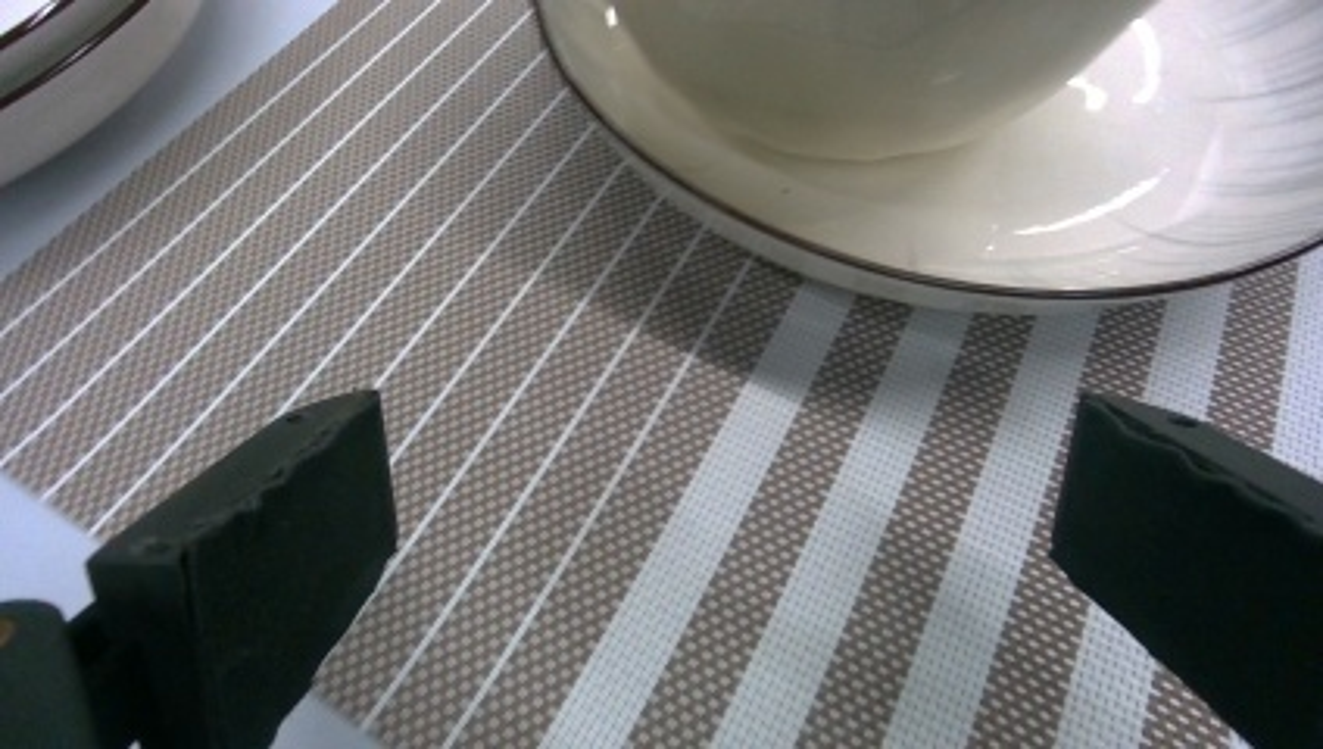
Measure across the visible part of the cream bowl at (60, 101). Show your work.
True span: about 1.5 cm
Edges: (73, 55), (113, 111)
Span in pixels = sqrt((113 - 73)^2 + (111 - 55)^2) = 69 px
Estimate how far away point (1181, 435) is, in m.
0.070
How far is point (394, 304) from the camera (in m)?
0.141
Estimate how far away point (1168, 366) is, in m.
0.131
